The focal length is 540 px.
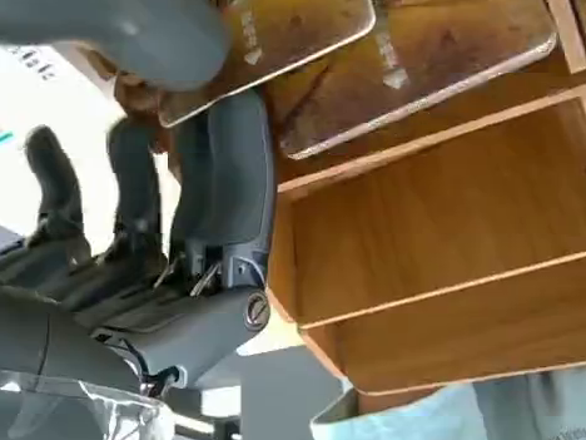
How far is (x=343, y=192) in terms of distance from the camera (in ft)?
0.708

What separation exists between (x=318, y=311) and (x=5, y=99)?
6.01 inches

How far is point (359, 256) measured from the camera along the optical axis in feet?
0.657

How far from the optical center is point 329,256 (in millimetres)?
206

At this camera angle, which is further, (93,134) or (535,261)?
(93,134)

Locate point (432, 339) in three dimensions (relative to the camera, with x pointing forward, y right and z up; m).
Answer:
(0.203, 0.049, -0.042)

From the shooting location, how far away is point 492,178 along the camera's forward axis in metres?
0.186

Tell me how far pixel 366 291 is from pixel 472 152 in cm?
6.0

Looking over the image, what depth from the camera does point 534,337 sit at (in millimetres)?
188

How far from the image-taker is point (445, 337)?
0.202 metres

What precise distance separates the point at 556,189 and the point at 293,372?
0.966m

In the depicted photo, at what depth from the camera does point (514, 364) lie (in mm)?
187

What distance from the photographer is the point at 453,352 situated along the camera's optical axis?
19.8 centimetres

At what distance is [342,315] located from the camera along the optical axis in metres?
0.193

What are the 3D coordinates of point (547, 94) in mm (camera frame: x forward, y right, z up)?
(131, 57, 29)

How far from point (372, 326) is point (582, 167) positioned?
0.295 feet

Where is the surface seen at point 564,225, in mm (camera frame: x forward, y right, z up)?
(169, 78, -1)

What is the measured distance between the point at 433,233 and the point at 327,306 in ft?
0.145

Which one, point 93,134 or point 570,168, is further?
point 93,134

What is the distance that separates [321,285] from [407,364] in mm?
42
